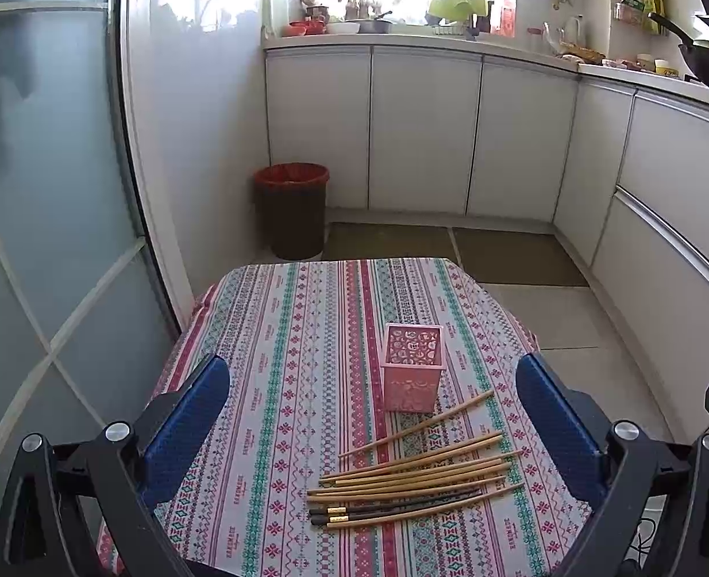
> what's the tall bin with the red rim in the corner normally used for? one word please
trash
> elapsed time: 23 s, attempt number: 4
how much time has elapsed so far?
23 seconds have elapsed so far.
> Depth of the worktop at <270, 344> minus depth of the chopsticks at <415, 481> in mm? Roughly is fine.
197 mm
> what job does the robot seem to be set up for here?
probably putting chopsticks into the pink holder
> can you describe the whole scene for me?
it's a kitchen with pale cabinets running along the back and right side, and a table in front covered with a colourful patterned cloth. a pink open-topped container and a bunch of thin sticks, mostly light wood with some black, are on the table. two dark gripper fingers with blue pads reach in from either side.
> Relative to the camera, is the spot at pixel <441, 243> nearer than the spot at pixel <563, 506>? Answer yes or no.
no
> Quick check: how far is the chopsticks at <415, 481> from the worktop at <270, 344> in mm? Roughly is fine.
319 mm
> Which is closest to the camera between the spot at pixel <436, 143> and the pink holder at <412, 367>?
the pink holder at <412, 367>
